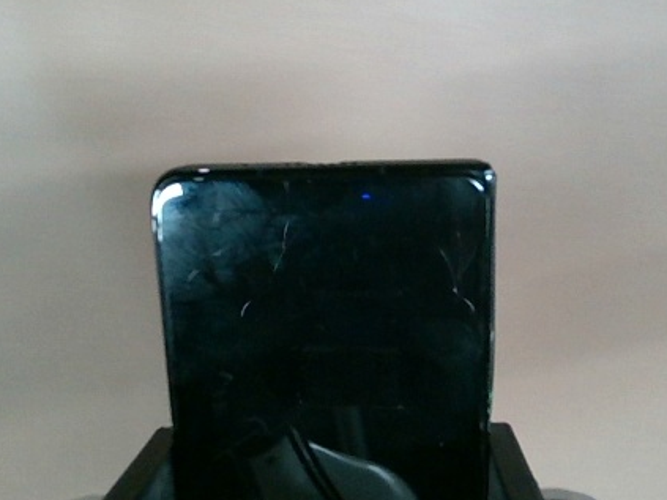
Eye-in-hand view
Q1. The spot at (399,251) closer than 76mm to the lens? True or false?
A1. False

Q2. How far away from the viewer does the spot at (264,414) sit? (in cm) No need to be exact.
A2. About 14cm

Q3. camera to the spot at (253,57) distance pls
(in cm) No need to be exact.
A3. About 27cm

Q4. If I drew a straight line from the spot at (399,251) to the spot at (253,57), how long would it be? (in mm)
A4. About 178mm

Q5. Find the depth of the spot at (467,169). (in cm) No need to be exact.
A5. About 12cm

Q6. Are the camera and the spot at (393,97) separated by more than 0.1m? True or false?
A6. True

